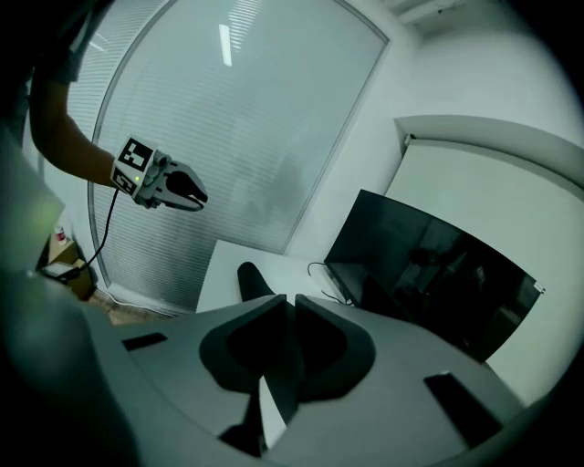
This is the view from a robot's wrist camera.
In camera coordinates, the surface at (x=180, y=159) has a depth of 42 cm.
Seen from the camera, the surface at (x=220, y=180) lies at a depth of 51 cm.
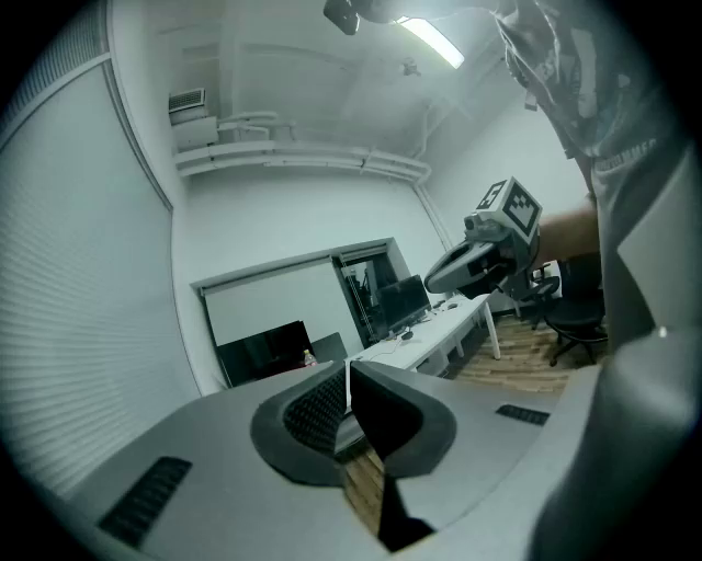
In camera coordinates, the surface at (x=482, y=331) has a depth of 200 cm.
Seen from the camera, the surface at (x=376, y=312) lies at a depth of 185 cm.
